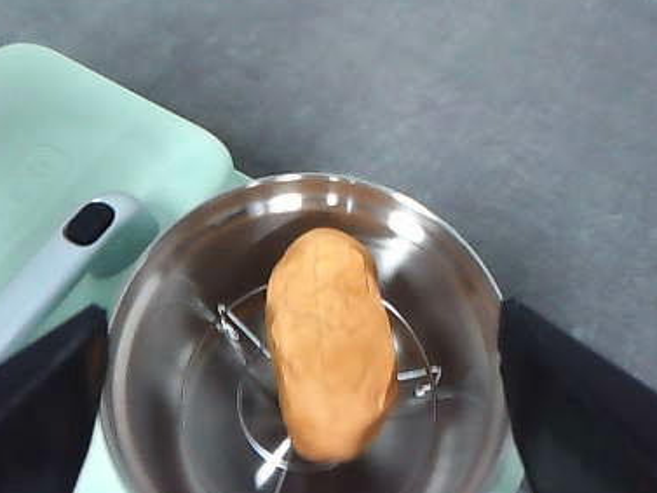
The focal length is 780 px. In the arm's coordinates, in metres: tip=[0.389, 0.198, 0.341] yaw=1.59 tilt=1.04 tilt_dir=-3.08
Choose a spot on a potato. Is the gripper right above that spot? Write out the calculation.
Potato: at (331, 342)
Going straight down, the gripper lands: below the picture
Offset right in the picture ≈ 0.001 m
Offset up in the picture ≈ 0.070 m
Picture right, in the arm's axes = (cos(yaw), sin(yaw)) = (cos(1.59), sin(1.59)) = (-0.019, 1.000)
Picture up, in the arm's axes = (-sin(yaw), cos(yaw)) = (-1.000, -0.019)
Move = offset right × picture right + offset up × picture up = 0.001 × (-0.019, 1.000) + 0.070 × (-1.000, -0.019) = (-0.070, 0.000) m
Goal = tip + move = (0.389, 0.198) + (-0.070, 0.000) = (0.319, 0.198) m
Distance to move = √((-0.070)² + 0.000²) = 0.070 m
Lined up (within 0.02 m)? 0.070 ≥ 0.02, so no
